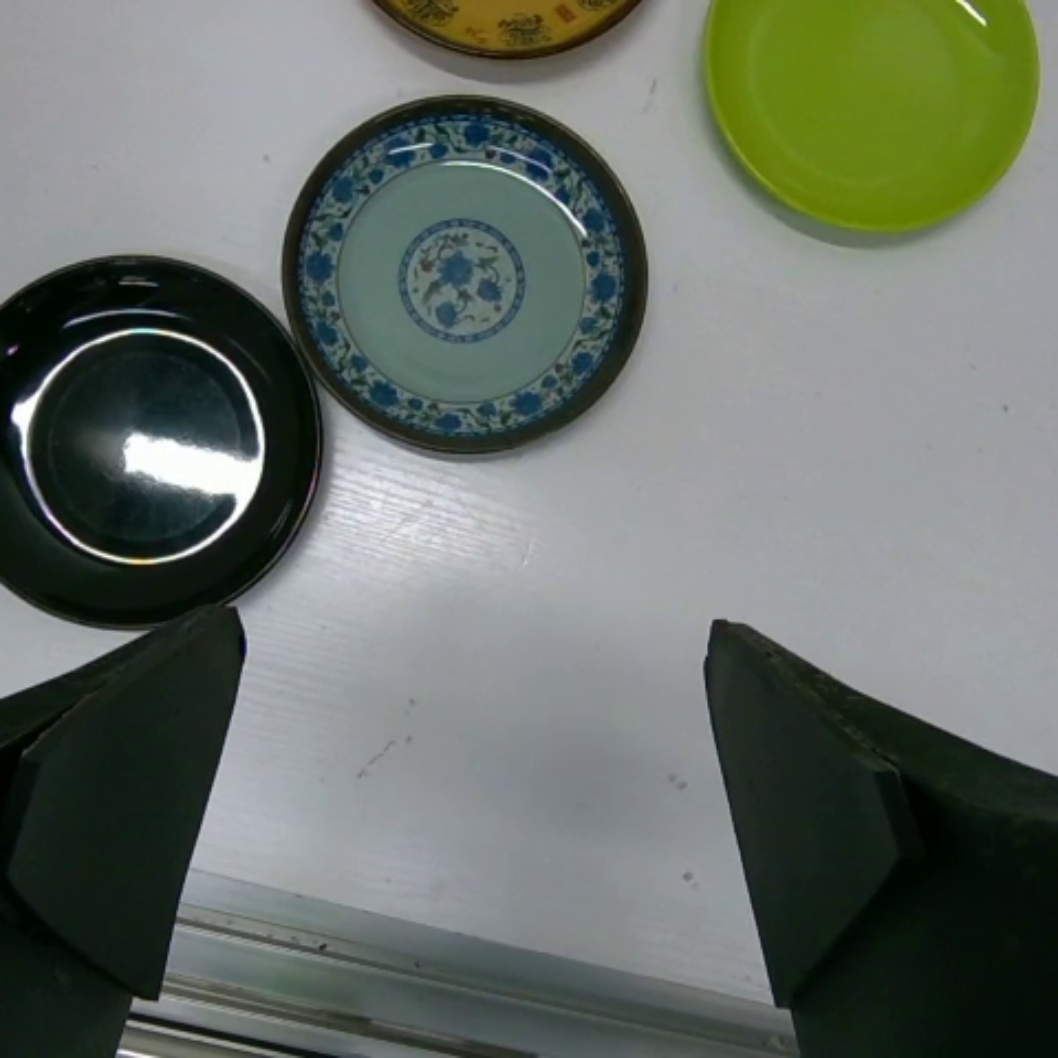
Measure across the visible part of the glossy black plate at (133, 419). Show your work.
Real size ~ 14.8 cm
Opposite edges: (131, 258), (131, 627)
Size in pixels = 627 - 258 = 369 px
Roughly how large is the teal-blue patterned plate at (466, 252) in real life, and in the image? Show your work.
Real size ~ 14.9 cm
Opposite edges: (285, 275), (644, 275)
Size in pixels = 644 - 285 = 359 px
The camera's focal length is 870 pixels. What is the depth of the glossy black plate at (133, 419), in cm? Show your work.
Distance = focal length * real size / size in pixels = 870 * 14.8 / 369 = 34.9 cm
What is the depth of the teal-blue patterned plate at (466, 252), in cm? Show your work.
Distance = focal length * real size / size in pixels = 870 * 14.9 / 359 = 36.1 cm
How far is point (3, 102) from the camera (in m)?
0.360
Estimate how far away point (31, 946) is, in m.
0.086
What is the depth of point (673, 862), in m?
0.366
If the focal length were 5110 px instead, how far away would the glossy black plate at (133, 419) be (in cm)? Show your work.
Distance = focal length * real size / size in pixels = 5110 * 14.8 / 369 = 205.0 cm
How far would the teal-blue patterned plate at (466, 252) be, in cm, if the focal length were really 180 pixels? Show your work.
Distance = focal length * real size / size in pixels = 180 * 14.9 / 359 = 7.5 cm
